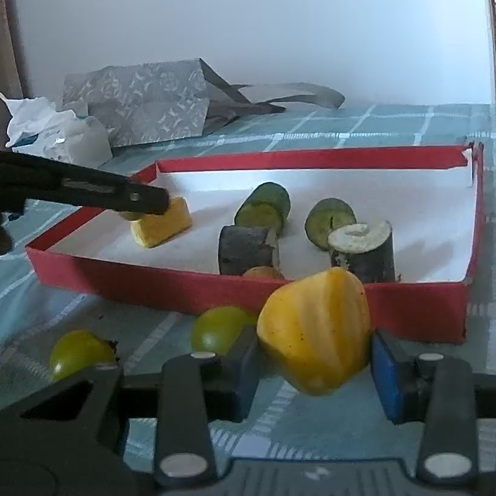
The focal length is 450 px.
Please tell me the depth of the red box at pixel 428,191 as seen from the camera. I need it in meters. approx. 0.346 m
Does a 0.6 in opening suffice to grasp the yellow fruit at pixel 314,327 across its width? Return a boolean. false
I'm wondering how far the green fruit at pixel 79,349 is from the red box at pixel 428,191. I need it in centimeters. approx. 27.0 cm
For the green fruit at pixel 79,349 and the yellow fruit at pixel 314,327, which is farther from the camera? the green fruit
